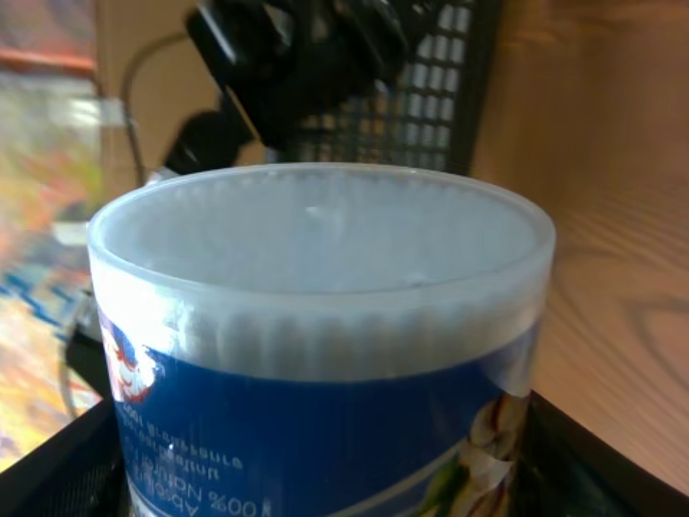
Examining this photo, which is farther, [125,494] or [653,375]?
[653,375]

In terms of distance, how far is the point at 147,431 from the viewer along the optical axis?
0.07 meters

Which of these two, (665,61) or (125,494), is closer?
(125,494)

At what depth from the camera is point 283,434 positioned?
65 millimetres

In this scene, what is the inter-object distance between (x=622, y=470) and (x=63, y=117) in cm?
175.8

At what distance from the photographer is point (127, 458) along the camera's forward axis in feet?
0.25

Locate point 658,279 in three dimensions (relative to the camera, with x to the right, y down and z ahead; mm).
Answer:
(236, 16, 366)

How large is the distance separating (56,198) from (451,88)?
143.2 centimetres

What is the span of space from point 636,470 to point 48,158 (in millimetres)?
1780

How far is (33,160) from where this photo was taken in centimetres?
146.7

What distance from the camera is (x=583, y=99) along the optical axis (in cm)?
45.2

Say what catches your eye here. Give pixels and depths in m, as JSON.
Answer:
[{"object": "tub", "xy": [319, 331], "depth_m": 0.065}]

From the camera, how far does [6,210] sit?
148.8 cm

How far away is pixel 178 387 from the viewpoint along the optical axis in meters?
0.07

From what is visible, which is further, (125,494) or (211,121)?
(211,121)

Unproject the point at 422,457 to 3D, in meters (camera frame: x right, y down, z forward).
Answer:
(0.011, 0.029, 0.070)

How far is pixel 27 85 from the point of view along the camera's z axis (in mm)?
1414

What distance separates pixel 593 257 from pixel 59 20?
164.7 centimetres
